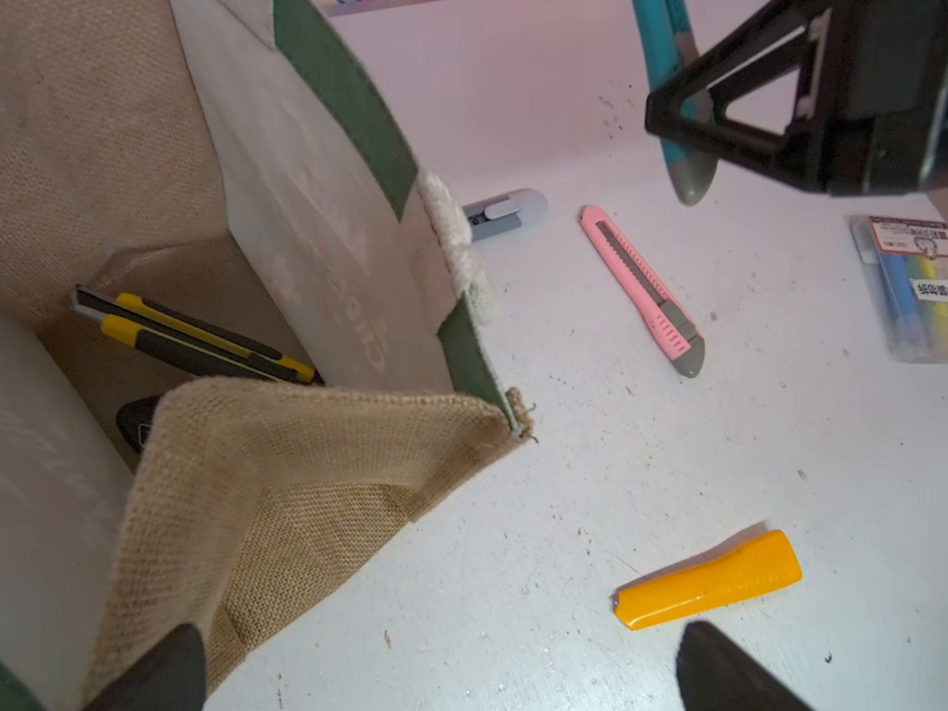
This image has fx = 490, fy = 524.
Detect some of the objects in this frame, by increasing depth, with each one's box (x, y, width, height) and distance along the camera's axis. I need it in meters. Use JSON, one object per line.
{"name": "yellow black utility knife", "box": [73, 286, 247, 99], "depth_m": 0.294}
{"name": "pink utility knife", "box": [580, 206, 125, 171], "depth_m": 0.390}

